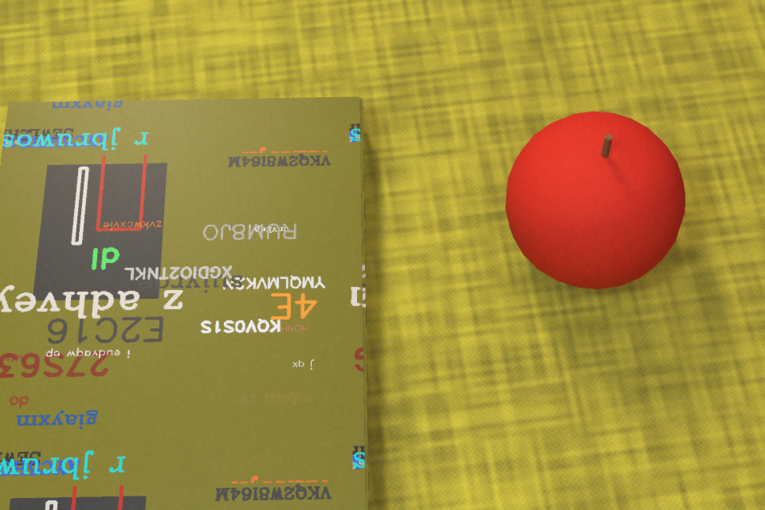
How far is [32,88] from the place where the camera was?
1.900 feet

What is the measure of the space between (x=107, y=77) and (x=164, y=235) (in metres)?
0.090

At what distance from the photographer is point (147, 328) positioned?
505 mm

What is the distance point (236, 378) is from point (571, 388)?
0.114m

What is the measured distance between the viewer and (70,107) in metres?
0.550

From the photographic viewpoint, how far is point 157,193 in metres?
0.531

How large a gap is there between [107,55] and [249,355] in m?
0.154

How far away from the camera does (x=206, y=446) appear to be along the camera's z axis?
483 millimetres

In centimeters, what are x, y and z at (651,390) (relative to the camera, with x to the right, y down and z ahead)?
(9.1, 4.6, 51.5)

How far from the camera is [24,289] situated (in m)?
0.512

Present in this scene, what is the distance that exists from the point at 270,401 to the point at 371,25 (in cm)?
17.4

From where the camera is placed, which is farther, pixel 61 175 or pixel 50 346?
pixel 61 175

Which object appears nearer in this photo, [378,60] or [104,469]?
[104,469]

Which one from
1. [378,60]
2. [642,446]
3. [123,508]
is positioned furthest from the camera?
[378,60]

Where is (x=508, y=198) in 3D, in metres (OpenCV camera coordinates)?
(0.042, -0.019, 0.515)

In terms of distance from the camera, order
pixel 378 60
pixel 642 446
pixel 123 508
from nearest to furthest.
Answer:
pixel 123 508 < pixel 642 446 < pixel 378 60

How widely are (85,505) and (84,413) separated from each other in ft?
0.103

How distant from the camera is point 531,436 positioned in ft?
1.663

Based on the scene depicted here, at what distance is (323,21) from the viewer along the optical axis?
0.595 m

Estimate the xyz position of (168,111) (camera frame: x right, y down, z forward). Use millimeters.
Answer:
(-77, -52, 549)

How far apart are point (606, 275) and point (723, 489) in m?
0.080

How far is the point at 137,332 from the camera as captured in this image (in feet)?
1.653

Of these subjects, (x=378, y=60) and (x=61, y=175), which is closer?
(x=61, y=175)
